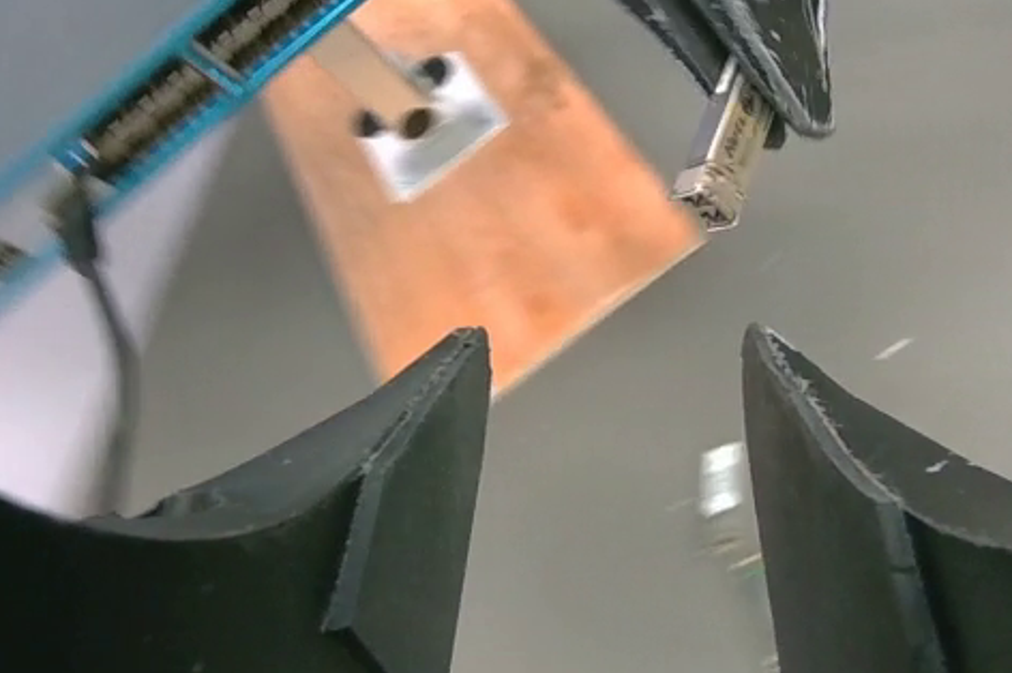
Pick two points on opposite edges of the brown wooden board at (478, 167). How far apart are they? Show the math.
Real size ≈ 22.6 cm
Edges: (339, 284), (580, 84)
Size in pixels = √((580 - 339)² + (284 - 84)²) = 313 px
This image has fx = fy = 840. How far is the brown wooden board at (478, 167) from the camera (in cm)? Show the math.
Depth = focal length × real size / size in pixels = 840 × 22.6 / 313 = 60.7 cm
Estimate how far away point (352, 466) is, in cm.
8.5
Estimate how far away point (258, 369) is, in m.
0.607
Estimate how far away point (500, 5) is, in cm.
67.7
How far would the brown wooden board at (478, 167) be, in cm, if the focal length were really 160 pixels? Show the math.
Depth = focal length × real size / size in pixels = 160 × 22.6 / 313 = 11.6 cm
